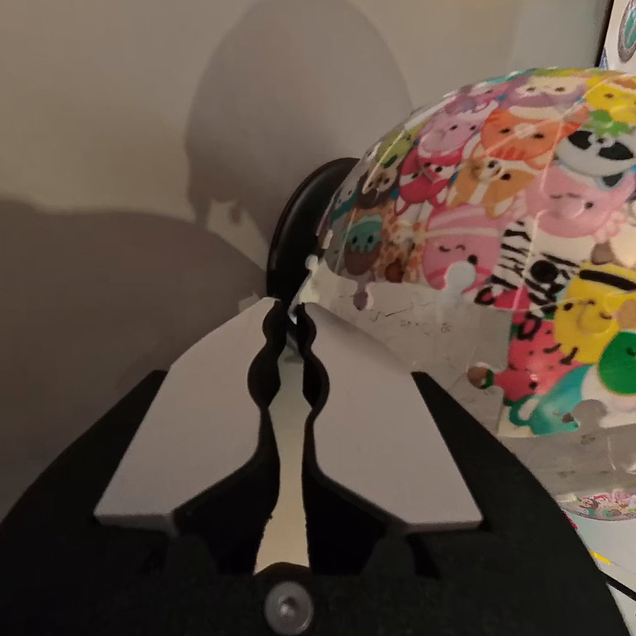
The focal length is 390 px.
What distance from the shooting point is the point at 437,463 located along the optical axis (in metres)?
0.073

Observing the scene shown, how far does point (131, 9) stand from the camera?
0.100 meters

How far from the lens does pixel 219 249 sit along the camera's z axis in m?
0.135

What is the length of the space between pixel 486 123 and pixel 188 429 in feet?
0.301

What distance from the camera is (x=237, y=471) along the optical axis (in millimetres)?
67

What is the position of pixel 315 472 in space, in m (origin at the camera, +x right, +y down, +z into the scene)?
(-0.001, 0.028, 0.069)

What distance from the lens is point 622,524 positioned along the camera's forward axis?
1.072 ft

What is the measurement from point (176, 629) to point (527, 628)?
0.043 metres

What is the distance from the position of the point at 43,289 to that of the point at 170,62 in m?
0.071

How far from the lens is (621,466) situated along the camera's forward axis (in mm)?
86

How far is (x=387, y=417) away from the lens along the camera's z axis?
83 millimetres

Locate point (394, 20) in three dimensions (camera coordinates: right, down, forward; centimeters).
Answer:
(2.9, -12.0, 16.9)

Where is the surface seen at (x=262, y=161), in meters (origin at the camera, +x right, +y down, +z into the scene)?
(-0.021, -0.054, 0.139)

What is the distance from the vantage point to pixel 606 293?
7.6 centimetres

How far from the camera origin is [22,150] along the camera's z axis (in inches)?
3.54

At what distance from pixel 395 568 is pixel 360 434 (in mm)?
26
